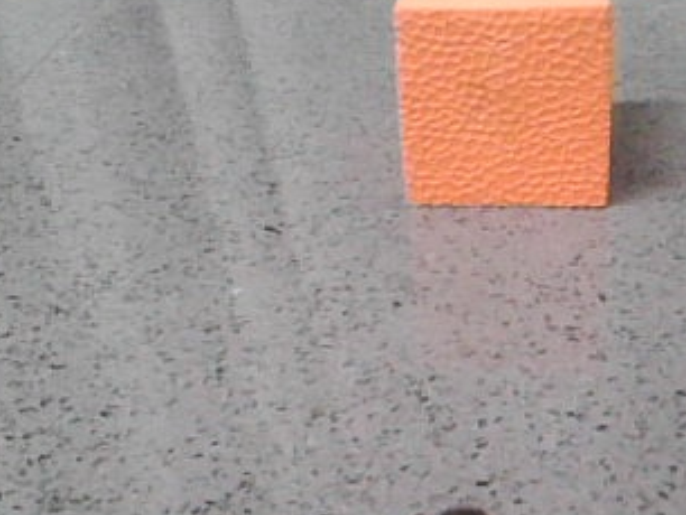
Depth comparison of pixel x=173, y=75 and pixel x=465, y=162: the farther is pixel x=173, y=75.
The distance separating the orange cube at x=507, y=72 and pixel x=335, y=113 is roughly 10.7 centimeters.
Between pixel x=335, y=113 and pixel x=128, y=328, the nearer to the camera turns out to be pixel x=128, y=328.
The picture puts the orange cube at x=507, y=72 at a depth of 30.2 centimeters.
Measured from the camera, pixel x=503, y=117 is 30.9 centimeters away.
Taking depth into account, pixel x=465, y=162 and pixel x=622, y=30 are 16.8 centimeters apart.
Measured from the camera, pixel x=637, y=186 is 32.8 centimeters away.
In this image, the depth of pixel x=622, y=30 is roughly 45.1 centimeters.
